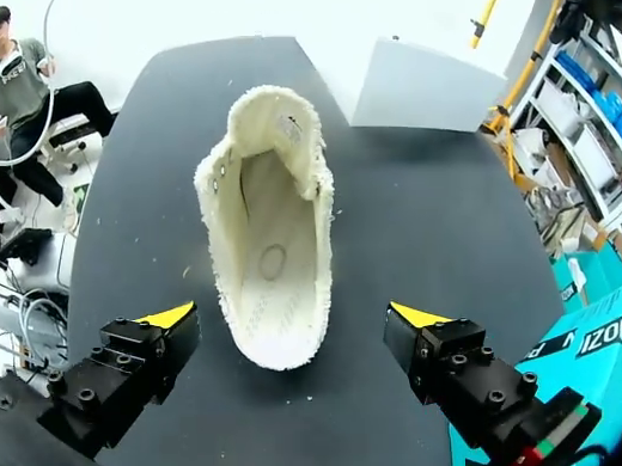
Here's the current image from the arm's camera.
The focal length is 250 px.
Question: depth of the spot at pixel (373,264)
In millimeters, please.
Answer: 242 millimeters

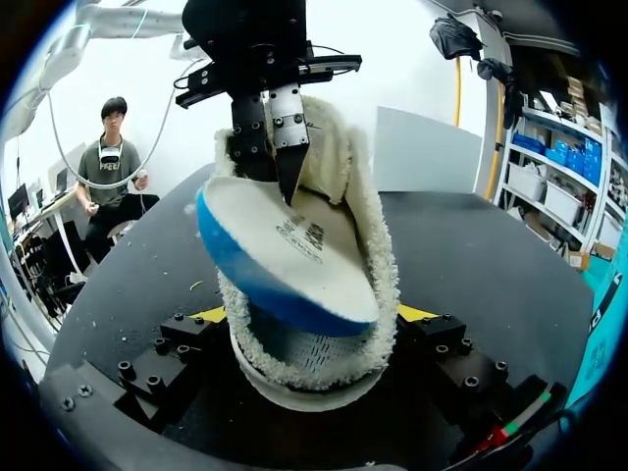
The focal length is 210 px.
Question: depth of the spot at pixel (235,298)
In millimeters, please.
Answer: 68 millimeters

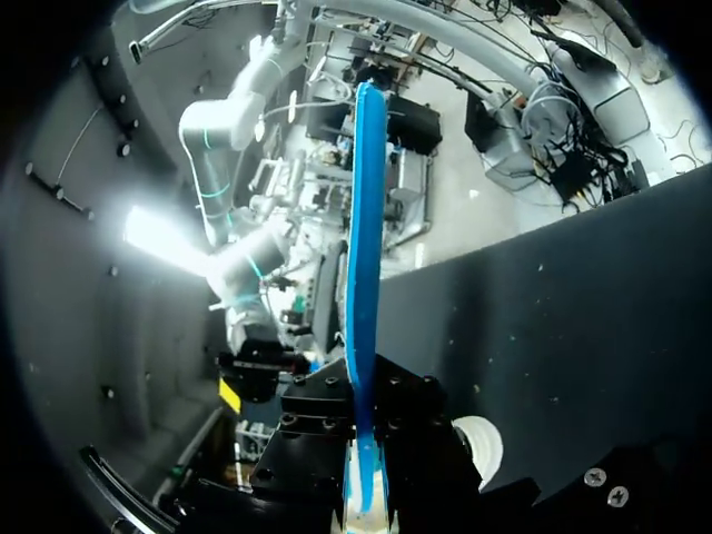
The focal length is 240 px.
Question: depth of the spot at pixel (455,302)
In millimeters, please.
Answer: 279 millimeters

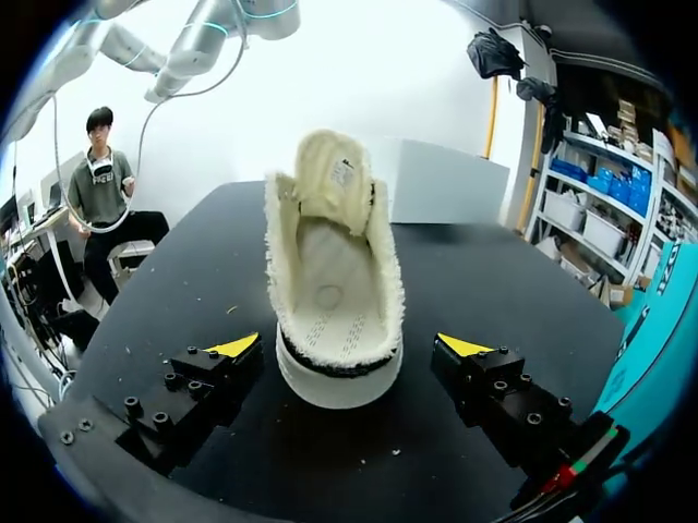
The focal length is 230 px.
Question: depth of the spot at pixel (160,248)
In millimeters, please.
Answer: 240 millimeters

